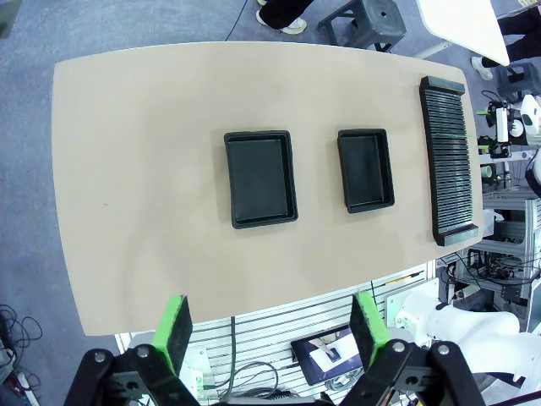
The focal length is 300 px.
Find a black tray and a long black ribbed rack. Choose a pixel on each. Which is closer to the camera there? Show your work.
Black tray: pixel (264, 200), depth ≈ 63.8 cm
Long black ribbed rack: pixel (453, 226), depth ≈ 78.7 cm
Comparison: 63.8 < 78.7
Closer: black tray
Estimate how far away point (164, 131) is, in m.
0.573
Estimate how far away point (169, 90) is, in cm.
57.1
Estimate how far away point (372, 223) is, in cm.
72.4
